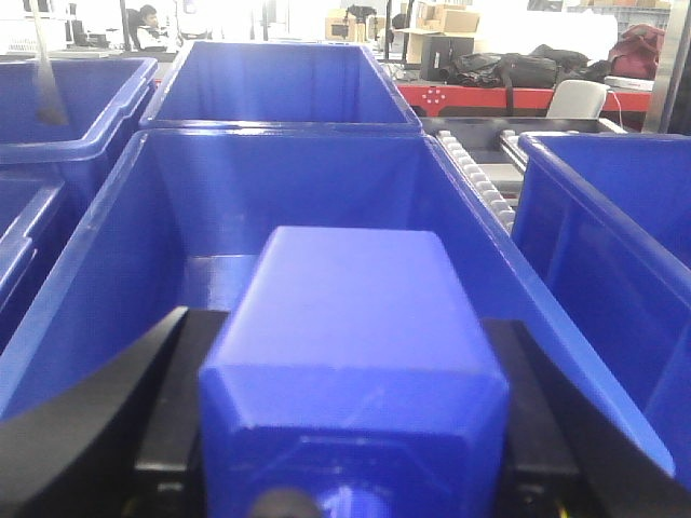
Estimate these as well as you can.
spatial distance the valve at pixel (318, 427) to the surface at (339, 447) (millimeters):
valve not found
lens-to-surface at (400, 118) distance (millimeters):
705
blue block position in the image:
(351, 345)
